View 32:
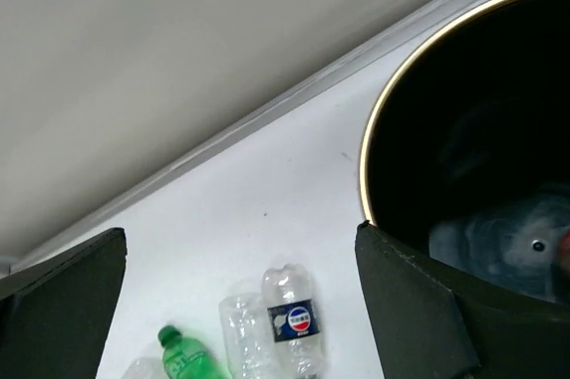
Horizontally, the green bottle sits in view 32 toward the left.
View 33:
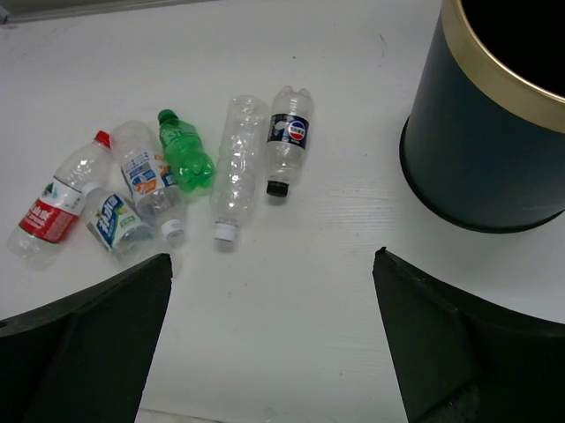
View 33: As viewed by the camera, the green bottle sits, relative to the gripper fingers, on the left.
